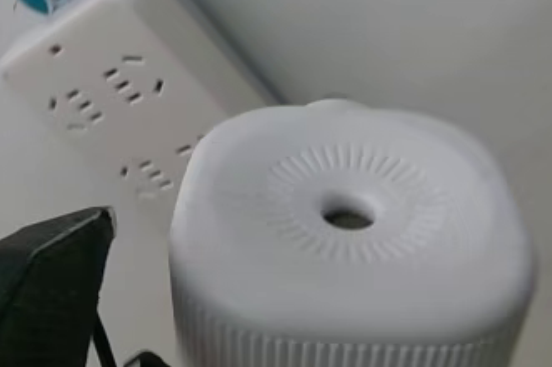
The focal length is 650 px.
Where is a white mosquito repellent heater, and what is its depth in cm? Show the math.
Pixel: (354, 261)
Opposite edges: (174, 296), (529, 296)
Apparent span = 529 - 174 = 355 px
Physical span ~ 4.7 cm
Distance from the camera = focal length * physical span / apparent span = 650 * 4.7 / 355 = 8.6 cm
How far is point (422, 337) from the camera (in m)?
0.079
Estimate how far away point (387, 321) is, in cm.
8.0
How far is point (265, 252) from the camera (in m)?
0.088
